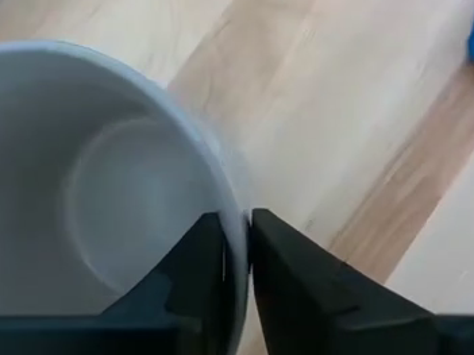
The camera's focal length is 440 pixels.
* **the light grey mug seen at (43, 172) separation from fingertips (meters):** 0.100
